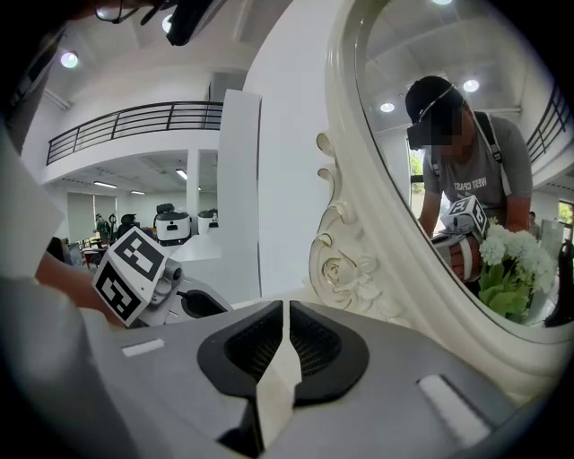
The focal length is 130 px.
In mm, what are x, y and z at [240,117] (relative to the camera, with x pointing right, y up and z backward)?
(-318, 755, -727)

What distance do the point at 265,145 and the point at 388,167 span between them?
70.4cm

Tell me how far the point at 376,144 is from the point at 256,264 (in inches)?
36.65

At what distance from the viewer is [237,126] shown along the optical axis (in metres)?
0.731

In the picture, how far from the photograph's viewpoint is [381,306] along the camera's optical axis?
0.457 ft

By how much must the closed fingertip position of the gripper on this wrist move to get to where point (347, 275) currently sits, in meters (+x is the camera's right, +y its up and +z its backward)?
(0.091, -0.011, -0.070)

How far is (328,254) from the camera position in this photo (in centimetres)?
22.7

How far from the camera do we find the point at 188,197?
2371mm

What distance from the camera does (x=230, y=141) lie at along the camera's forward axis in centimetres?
73.4

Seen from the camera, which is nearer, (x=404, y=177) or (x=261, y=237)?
(x=404, y=177)

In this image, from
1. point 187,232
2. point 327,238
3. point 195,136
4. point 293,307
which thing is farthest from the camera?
point 195,136

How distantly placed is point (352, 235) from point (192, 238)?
1.716 metres

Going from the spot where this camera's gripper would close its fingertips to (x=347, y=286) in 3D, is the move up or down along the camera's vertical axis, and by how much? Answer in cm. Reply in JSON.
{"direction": "down", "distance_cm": 2.8}

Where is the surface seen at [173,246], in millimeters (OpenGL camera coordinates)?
(-1720, -254, -1666)

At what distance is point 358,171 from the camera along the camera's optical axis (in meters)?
0.152

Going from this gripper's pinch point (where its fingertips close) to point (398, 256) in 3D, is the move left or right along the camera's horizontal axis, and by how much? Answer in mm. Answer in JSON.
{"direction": "right", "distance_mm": 120}

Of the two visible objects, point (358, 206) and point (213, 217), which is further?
point (213, 217)

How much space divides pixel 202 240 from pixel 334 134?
1.484 m

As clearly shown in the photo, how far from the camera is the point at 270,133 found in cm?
60.6

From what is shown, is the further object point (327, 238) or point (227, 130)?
point (227, 130)

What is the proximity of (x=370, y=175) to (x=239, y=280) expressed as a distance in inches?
38.08

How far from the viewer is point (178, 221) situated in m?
1.717

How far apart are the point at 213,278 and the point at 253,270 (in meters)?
0.276

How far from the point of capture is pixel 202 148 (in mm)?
2366

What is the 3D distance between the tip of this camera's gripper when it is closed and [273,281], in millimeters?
645

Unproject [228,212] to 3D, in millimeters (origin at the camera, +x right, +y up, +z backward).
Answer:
(-374, 107, -800)

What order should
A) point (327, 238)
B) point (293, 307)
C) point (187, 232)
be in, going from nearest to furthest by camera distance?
point (293, 307)
point (327, 238)
point (187, 232)
